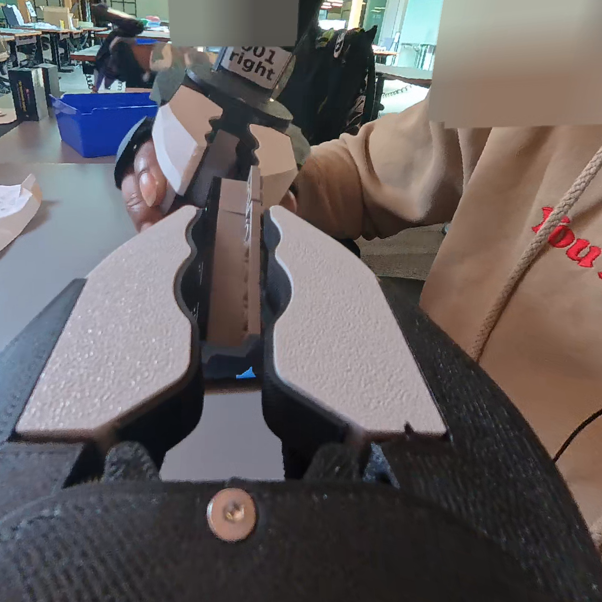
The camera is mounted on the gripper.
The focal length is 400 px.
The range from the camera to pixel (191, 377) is 72 mm.
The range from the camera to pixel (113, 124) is 742 mm.
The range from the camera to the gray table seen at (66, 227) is 439 mm.
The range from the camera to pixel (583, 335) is 237 mm.
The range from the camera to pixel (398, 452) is 69 mm.
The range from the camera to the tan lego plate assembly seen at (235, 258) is 120 mm.
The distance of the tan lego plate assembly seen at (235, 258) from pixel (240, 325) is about 21 mm.
